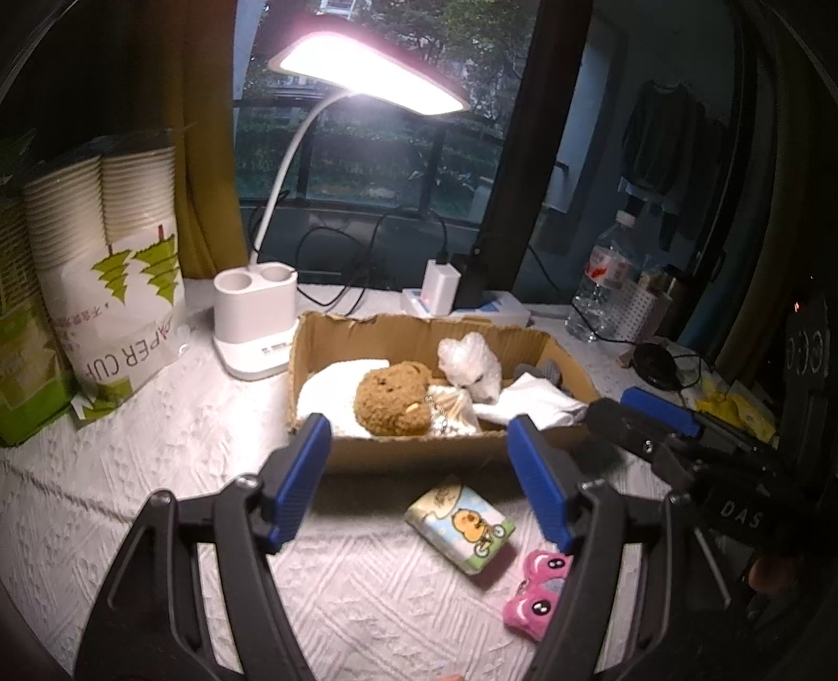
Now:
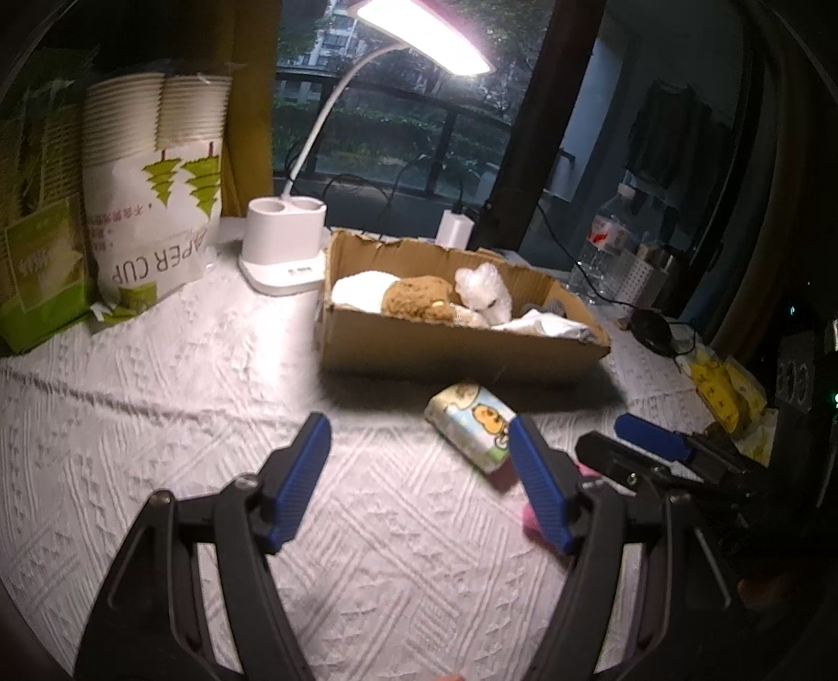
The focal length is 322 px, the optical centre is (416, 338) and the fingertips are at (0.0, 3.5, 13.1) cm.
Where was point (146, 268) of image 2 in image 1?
[117, 364]
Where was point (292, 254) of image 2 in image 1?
[265, 330]
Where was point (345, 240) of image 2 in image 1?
[315, 322]
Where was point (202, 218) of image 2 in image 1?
[165, 306]
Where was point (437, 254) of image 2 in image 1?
[417, 327]
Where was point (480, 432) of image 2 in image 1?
[459, 542]
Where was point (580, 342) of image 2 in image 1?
[572, 427]
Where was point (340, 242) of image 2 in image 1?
[310, 325]
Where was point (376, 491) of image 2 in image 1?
[356, 598]
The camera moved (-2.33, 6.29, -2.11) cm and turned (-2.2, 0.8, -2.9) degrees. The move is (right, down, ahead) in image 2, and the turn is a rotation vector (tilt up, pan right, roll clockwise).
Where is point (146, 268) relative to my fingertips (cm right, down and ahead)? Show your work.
In image 1: (117, 364)
Lens distortion: too large to triangulate
Estimated depth: about 20.0 cm
Right of the camera: about -23.4 cm
Down from the camera: about -6.0 cm
Offset = (right, down, depth) - fingertips = (-23.4, -6.0, 20.0) - (0.0, 3.5, 13.1) = (-23.4, -9.5, 6.9) cm
Between the fingers? no
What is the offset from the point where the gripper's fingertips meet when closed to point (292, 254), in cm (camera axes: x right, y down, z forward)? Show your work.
In image 1: (265, 330)
Lens distortion: too large to triangulate
Estimated depth: about 32.6 cm
Right of the camera: about -13.6 cm
Down from the camera: about -9.1 cm
Offset = (right, down, depth) - fingertips = (-13.6, -9.1, 32.6) - (0.0, 3.5, 13.1) = (-13.6, -12.6, 19.5) cm
Between the fingers? no
